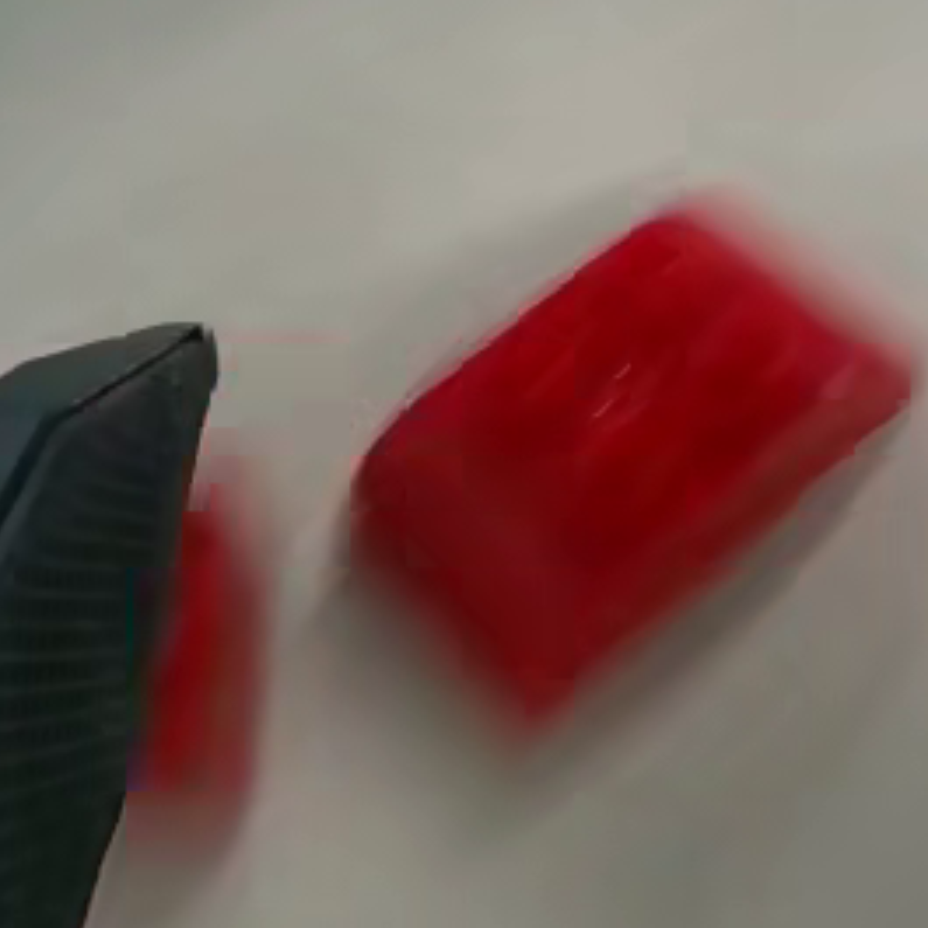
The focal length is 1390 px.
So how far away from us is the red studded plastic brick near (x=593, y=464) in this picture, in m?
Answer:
About 0.140 meters.
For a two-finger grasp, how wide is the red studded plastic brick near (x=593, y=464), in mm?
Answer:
About 36 millimeters.
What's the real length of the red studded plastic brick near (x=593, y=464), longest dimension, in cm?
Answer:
About 5.3 centimeters.
